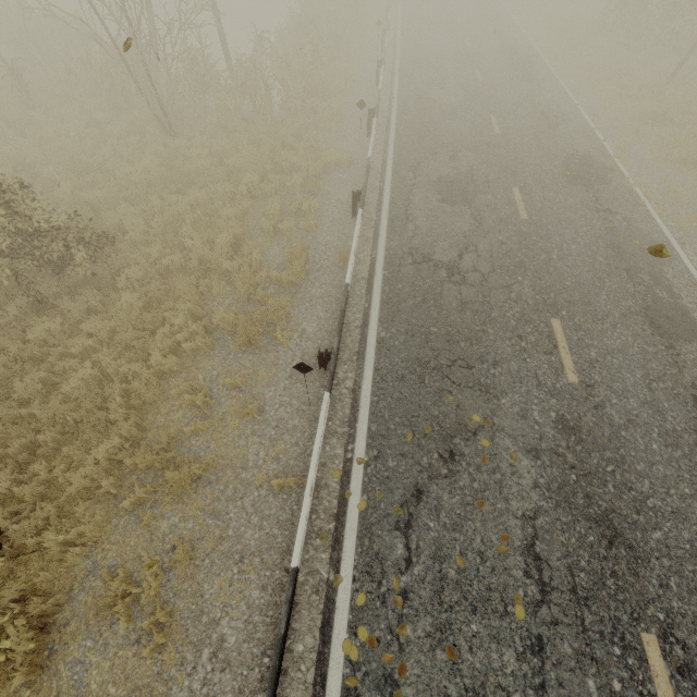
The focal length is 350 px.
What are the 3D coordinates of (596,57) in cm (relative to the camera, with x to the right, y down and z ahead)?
(1214, -1428, 1708)

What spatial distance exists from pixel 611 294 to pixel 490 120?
8.86 m

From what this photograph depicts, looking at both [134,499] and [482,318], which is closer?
[134,499]

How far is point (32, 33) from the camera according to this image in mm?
16859

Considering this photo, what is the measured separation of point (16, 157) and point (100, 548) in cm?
1243

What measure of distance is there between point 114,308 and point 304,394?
15.8 ft

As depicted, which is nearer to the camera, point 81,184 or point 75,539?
point 75,539

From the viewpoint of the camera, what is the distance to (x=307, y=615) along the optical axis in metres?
4.45

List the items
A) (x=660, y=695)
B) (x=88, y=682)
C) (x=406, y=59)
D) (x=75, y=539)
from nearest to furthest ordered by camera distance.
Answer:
(x=660, y=695) → (x=88, y=682) → (x=75, y=539) → (x=406, y=59)

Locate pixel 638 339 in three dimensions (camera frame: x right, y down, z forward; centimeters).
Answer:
(565, -18, 679)

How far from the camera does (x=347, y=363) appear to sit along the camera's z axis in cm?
673

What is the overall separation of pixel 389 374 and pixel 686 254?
8.42m

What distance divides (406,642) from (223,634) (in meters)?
2.27

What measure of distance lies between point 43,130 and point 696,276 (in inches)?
818

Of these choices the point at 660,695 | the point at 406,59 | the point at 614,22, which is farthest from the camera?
the point at 614,22

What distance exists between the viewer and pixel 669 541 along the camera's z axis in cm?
472

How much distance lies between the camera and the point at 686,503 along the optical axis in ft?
16.4

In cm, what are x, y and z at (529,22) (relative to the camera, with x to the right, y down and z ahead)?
(1150, -2068, 2209)

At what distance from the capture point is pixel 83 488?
5.32m

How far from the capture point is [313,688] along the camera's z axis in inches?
159

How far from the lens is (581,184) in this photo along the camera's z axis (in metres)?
10.2

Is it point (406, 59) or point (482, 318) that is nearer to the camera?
point (482, 318)

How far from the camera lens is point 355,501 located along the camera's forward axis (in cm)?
514
